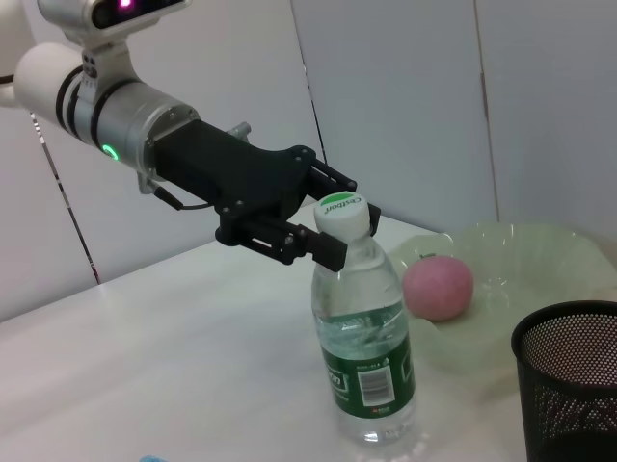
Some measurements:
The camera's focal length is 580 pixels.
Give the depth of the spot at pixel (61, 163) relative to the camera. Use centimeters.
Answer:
80.3 cm
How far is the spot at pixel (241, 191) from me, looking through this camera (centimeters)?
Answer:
34.7 cm
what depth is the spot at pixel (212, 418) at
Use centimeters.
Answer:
49.7 cm
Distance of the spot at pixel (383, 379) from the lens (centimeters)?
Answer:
38.0 cm
